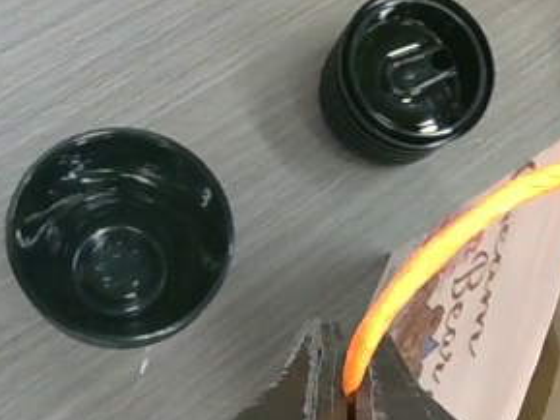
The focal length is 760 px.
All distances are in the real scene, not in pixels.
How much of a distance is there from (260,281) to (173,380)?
0.243 ft

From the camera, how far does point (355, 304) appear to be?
45.5 centimetres

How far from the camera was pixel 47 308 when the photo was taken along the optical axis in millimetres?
308

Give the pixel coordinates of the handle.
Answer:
[489,213]

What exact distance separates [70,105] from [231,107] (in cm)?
9.2

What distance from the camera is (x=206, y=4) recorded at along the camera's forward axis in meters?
0.48

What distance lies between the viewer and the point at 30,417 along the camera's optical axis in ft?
1.33

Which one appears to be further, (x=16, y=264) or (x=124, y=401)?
(x=124, y=401)

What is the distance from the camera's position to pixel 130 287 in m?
0.40

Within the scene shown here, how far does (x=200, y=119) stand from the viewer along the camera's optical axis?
46.4cm

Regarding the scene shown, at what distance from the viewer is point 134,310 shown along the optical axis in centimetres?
40.0

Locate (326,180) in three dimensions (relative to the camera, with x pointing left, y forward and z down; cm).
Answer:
(-2.9, 47.0, -1.8)

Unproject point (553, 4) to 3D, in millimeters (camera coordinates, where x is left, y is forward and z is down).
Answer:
(-197, 537, -148)

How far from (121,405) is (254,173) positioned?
6.02 inches

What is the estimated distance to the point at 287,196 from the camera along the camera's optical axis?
463 millimetres

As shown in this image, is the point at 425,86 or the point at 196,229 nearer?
the point at 196,229

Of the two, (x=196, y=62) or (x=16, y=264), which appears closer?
(x=16, y=264)

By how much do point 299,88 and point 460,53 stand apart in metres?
0.10
